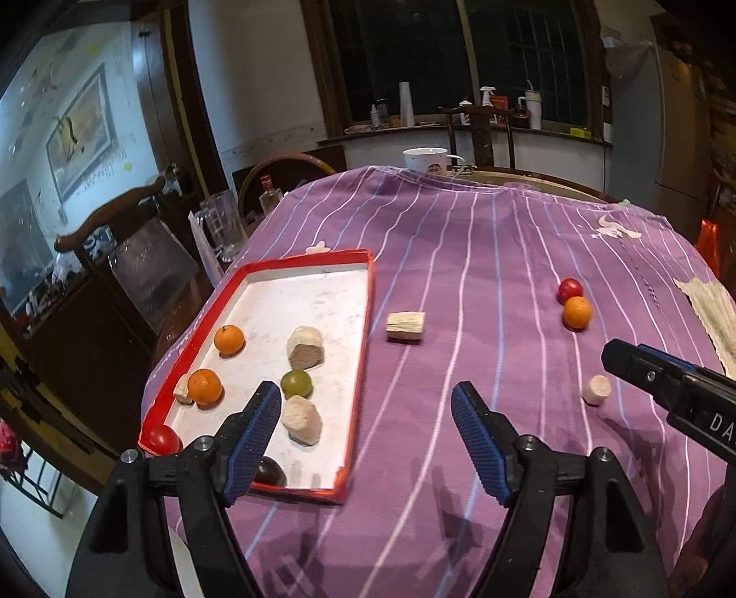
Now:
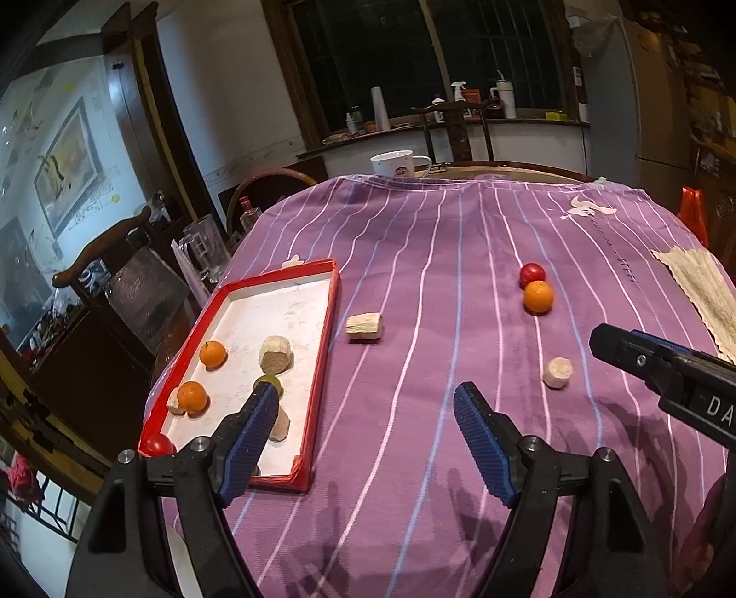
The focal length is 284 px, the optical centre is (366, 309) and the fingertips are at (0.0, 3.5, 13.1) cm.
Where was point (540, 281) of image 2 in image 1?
[579, 297]
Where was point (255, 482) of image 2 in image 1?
[283, 492]
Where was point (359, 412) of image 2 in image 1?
[401, 418]
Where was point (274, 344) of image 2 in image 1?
[306, 336]
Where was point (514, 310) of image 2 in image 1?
[553, 323]
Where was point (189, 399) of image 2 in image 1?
[202, 389]
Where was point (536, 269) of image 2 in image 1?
[575, 284]
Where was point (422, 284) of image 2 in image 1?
[461, 286]
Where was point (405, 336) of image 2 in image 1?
[447, 340]
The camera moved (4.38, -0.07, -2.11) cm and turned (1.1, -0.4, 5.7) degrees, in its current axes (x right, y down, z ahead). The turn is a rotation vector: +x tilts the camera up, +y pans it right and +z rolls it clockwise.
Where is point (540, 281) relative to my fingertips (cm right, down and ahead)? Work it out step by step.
Match in image 1: (579, 297)
Lens distortion: too large to triangulate
Depth by eye ≈ 25.9 cm
Right of the camera ≈ 18.4 cm
Down from the camera ≈ -3.0 cm
Offset = (right, down, depth) - fingertips = (18.4, -3.0, 25.9) - (0.0, 3.5, 13.1) = (18.4, -6.5, 12.8) cm
Would closing now pinch that exact spot? no
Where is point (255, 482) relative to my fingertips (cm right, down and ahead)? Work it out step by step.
Match in image 1: (283, 492)
Lens distortion: too large to triangulate
Depth by eye ≈ 17.3 cm
Right of the camera ≈ -8.4 cm
Down from the camera ≈ 13.1 cm
Offset = (right, down, depth) - fingertips = (-8.4, 13.1, 17.3) - (0.0, 3.5, 13.1) = (-8.4, 9.6, 4.2) cm
Would closing now pinch that exact spot? no
